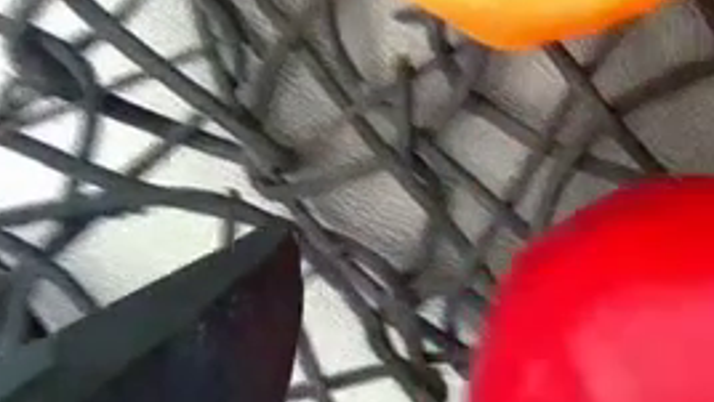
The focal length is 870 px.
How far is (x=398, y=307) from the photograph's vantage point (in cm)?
18.3

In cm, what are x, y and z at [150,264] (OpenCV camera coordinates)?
(-4.5, 1.4, 21.3)

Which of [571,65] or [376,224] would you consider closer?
[571,65]

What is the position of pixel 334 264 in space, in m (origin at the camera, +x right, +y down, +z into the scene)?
(-0.004, 0.013, 0.189)

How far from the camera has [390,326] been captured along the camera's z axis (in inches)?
7.32

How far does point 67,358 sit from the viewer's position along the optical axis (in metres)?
0.08

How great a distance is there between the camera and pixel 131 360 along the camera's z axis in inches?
2.98

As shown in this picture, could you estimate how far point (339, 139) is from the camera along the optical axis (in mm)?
184

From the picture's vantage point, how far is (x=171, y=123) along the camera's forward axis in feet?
0.63

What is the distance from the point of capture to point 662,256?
0.338ft

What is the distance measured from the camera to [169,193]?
0.646 feet

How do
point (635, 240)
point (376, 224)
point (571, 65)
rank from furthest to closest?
1. point (376, 224)
2. point (571, 65)
3. point (635, 240)

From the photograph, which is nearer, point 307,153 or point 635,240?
point 635,240

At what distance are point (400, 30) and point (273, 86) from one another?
1.30 inches

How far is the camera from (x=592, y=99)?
15.0cm

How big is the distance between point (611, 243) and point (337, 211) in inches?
3.51

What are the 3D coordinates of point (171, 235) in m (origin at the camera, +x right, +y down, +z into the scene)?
(-0.039, 0.007, 0.207)

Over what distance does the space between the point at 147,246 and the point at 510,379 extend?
0.12 metres

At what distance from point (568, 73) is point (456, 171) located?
3.2 cm

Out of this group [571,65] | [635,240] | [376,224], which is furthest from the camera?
[376,224]

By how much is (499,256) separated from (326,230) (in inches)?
1.52

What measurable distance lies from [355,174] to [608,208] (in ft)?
0.25
